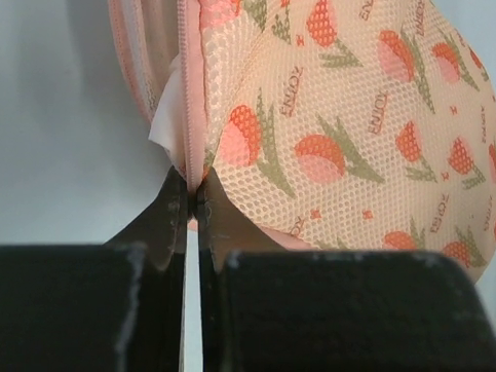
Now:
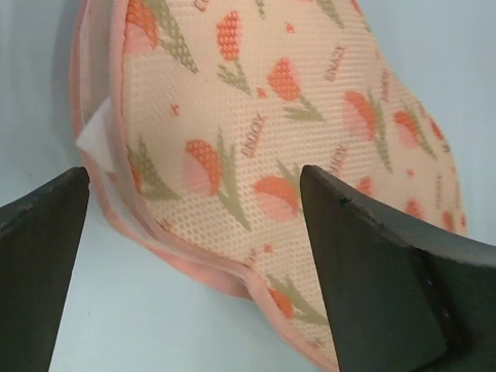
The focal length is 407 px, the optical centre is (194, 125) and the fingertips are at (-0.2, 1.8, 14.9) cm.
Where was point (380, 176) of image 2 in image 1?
[424, 118]
